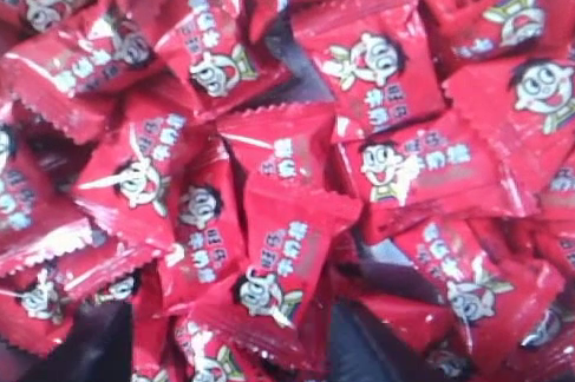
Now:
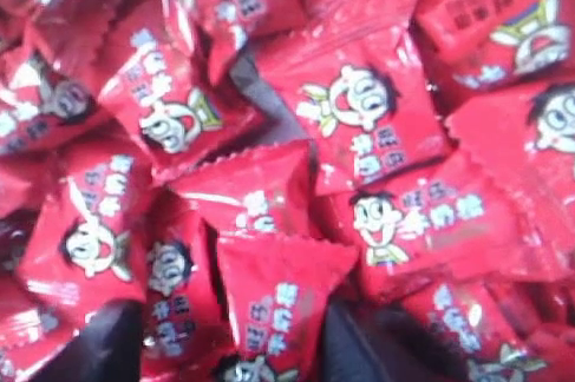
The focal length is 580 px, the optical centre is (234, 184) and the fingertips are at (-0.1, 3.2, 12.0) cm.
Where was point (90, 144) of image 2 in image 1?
[151, 99]
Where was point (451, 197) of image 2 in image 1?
[443, 145]
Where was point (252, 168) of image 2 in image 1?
[283, 121]
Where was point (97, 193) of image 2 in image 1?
[152, 140]
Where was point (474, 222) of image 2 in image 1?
[461, 166]
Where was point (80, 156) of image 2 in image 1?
[142, 106]
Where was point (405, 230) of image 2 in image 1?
[404, 170]
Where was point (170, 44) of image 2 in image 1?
[220, 7]
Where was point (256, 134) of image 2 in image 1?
[286, 87]
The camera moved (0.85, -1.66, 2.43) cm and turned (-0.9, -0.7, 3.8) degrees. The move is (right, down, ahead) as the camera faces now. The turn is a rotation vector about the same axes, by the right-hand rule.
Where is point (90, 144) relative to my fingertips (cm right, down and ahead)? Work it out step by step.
In image 1: (151, 99)
Lens distortion: small
With the camera's turn undone = (151, 99) rotated by (0.9, 0.7, -3.8) degrees = (152, 95)
Shift in x = 152 - 90 = 62 px
Pixels from centre = 152 - 234 = -82 px
Depth = (focal length * move right - pixels from centre * move ahead) / shift = (580 * 0.85 - (-82) * 2.43) / 62 = (493 - (-199.26)) / 62 = 692.26 / 62 = 11.2 cm
Right of the camera = (x - centre x) * depth / focal length = (90 - 234) * 11.2 / 580 = -2.8 cm
Down from the camera = (y - centre y) * depth / focal length = (144 - 184) * 11.2 / 580 = -0.8 cm
From the fingertips = (right, down, depth) - fingertips = (-2.8, -0.8, 11.2) - (-0.1, 3.2, 12.0) = (-2.7, -4.0, -0.8) cm
Is that point where the fingertips would close? no
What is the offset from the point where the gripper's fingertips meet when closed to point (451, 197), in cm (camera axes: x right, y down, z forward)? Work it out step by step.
In image 1: (443, 145)
Lens distortion: small
With the camera's turn undone = (443, 145) rotated by (0.9, 0.7, -3.8) degrees = (448, 122)
Shift in y = 122 - 197 = -75 px
Pixels from centre = 122 - 184 = -62 px
Depth = (focal length * move down - pixels from centre * move ahead) / shift = (580 * (-1.66) - (-62) * 2.43) / (-75) = (-962.8 - (-150.66)) / (-75) = -812.14 / (-75) = 10.8 cm
Right of the camera = (x - centre x) * depth / focal length = (451 - 234) * 10.8 / 580 = 4.0 cm
Down from the camera = (y - centre y) * depth / focal length = (197 - 184) * 10.8 / 580 = 0.2 cm
From the fingertips = (right, down, depth) - fingertips = (4.0, 0.2, 10.8) - (-0.1, 3.2, 12.0) = (4.1, -3.0, -1.2) cm
Is that point where the fingertips would close? no
